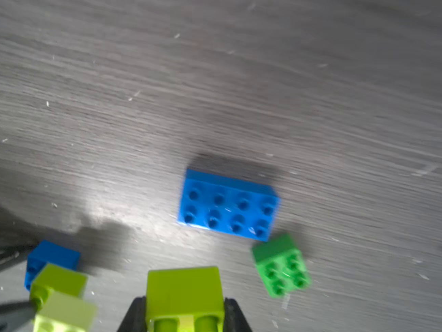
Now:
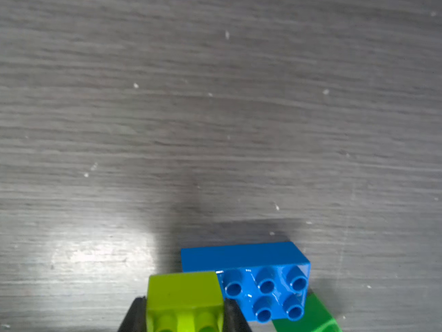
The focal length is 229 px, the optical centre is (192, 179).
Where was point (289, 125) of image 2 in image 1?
[288, 88]
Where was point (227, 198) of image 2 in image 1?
[231, 139]
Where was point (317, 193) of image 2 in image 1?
[304, 149]
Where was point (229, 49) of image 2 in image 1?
[250, 18]
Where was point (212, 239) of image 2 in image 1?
[214, 170]
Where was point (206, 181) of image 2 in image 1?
[217, 121]
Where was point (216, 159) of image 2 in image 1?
[227, 105]
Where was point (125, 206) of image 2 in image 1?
[154, 129]
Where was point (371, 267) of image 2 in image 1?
[340, 223]
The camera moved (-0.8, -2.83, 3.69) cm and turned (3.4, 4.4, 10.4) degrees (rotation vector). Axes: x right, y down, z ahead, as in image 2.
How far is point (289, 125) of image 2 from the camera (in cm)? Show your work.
Match in image 1: (288, 88)
Lens distortion: small, but non-square pixels can throw off triangulation
Estimated depth ≈ 11.0 cm
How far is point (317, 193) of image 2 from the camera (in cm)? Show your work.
Match in image 1: (304, 149)
Lens distortion: small
With the camera's turn undone = (304, 149) rotated by (-3.4, -4.4, -10.4) degrees = (277, 146)
Disparity in y = 146 - 193 = -47 px
Pixels from centre = 146 - 179 = -33 px
Depth = (focal length × move down - pixels from centre × move ahead) / disparity = (229 × (-2.83) - (-33) × 3.69) / (-47) = (-648.07 - (-121.77)) / (-47) = -526.3 / (-47) = 11.2 cm
